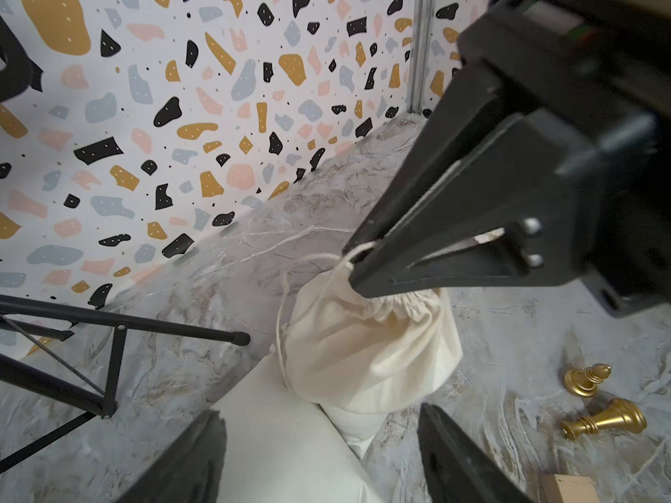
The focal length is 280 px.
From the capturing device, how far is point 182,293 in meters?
0.458

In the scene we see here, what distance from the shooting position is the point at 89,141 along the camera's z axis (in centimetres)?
36.7

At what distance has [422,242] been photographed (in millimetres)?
93

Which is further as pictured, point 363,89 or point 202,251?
point 363,89

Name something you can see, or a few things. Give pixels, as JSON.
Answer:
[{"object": "soil bag", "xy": [369, 348]}]

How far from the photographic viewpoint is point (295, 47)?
49.8 centimetres

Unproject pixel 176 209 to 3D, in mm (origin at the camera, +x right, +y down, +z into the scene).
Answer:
(-284, -69, 491)

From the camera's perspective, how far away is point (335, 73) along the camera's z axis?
1.886 feet

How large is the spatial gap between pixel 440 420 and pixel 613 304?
0.219ft

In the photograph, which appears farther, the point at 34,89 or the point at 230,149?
the point at 230,149

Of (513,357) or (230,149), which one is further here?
(230,149)

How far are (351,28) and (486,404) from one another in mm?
619

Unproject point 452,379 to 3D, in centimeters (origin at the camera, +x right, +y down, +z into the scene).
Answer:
(14.1, 14.7, 34.5)

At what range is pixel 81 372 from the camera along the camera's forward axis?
1.271 ft

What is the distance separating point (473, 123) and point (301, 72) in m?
0.523

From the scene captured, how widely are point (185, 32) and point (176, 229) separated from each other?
28.5 centimetres

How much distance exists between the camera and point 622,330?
14.41 inches

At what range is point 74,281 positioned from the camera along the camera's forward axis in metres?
0.431
